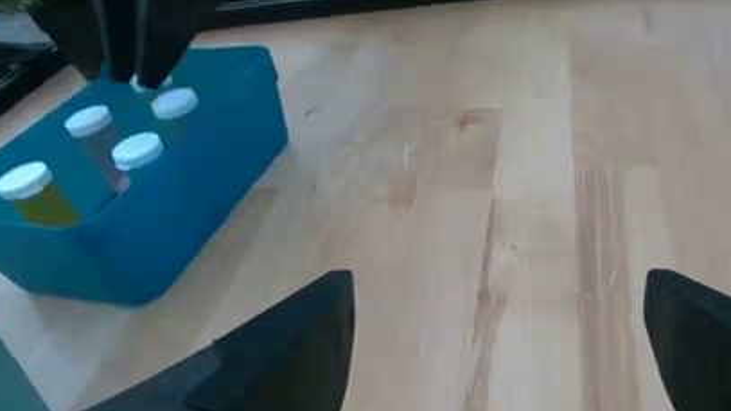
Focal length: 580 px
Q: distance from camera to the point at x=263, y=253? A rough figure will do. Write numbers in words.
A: Three hundred forty-two millimetres
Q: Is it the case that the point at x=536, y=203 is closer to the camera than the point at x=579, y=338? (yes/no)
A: No
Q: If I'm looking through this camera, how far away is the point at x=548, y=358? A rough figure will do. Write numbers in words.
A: Two hundred thirty-nine millimetres
